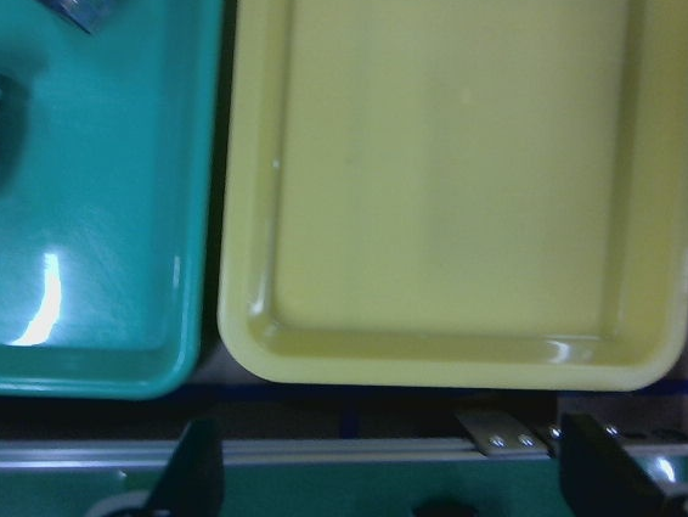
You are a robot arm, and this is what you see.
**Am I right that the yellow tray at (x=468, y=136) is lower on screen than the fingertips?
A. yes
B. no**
B

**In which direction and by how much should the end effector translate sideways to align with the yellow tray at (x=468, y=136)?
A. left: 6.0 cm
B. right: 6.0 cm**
B

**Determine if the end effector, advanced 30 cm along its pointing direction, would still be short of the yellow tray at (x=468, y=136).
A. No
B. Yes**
A

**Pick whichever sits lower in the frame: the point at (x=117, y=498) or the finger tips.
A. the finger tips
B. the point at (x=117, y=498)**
B

